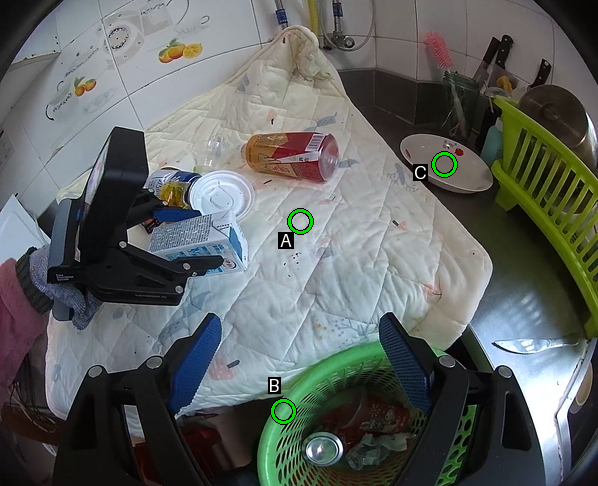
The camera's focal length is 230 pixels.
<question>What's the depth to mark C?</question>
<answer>Mark C sits about 34.6 cm away.</answer>
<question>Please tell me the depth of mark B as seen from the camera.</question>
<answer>It's 20.3 cm away.</answer>
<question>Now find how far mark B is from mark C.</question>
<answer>About 46.7 cm apart.</answer>
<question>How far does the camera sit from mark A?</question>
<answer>Its depth is about 29.7 cm.</answer>
